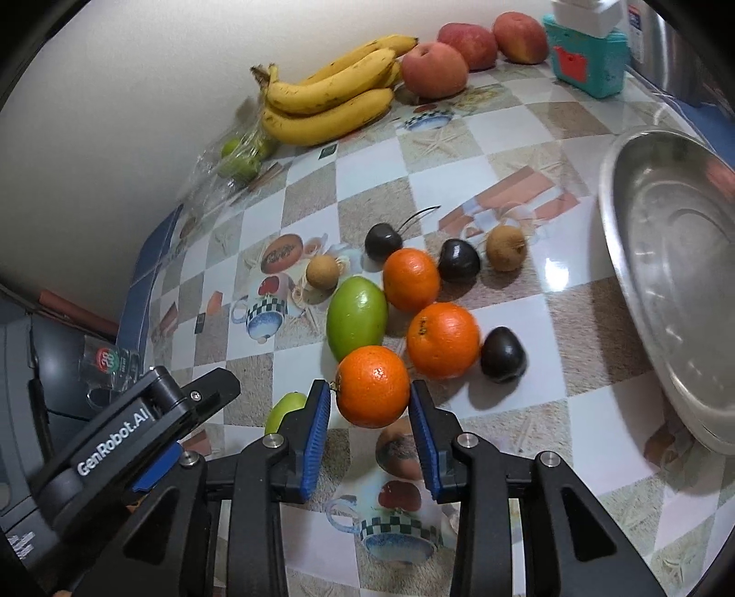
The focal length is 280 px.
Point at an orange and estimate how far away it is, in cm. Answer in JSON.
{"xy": [371, 384], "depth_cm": 11.2}
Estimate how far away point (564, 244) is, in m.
0.142
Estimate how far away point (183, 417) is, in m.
0.075
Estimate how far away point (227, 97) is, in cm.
31.4
